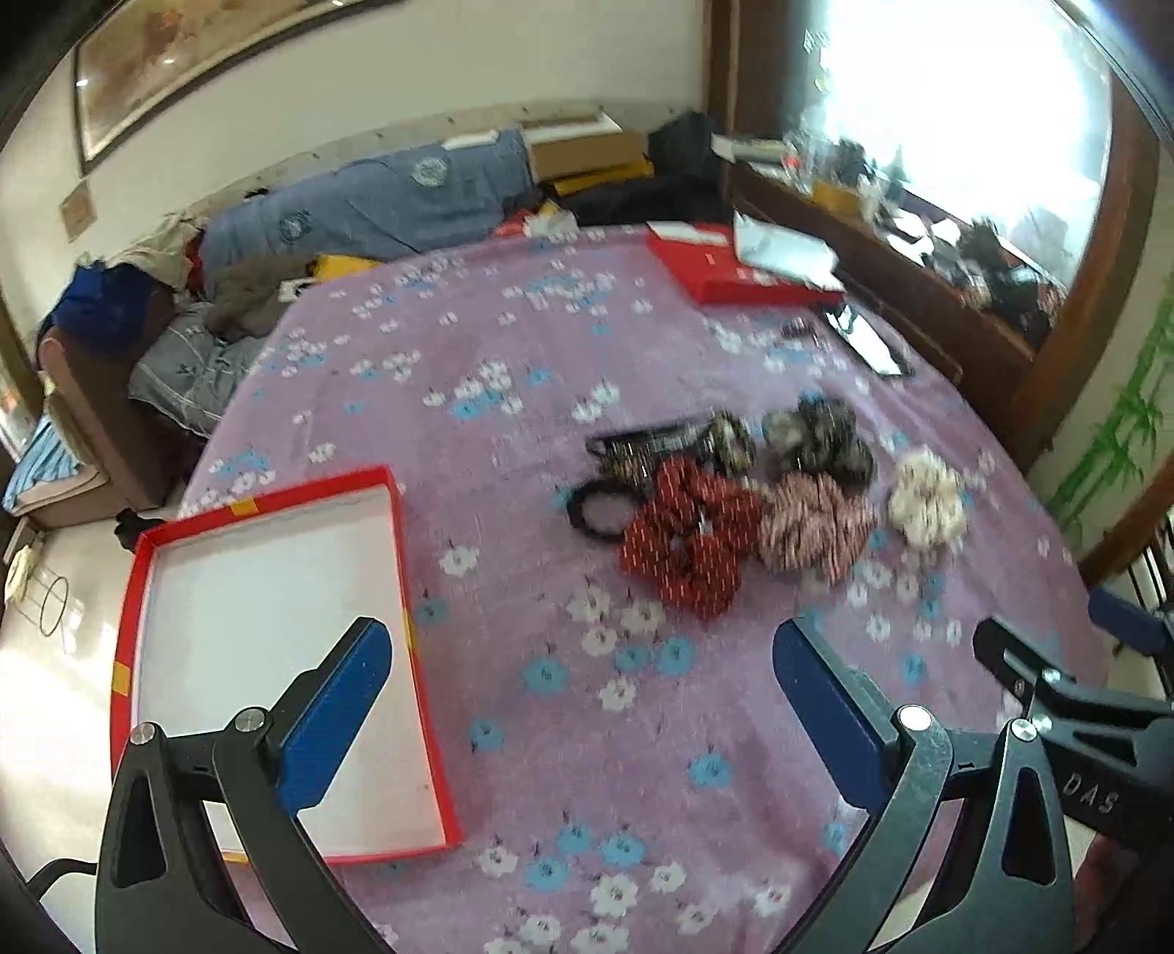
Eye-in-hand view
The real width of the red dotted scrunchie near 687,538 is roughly 0.070 m.
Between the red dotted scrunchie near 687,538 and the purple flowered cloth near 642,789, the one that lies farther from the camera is the red dotted scrunchie.
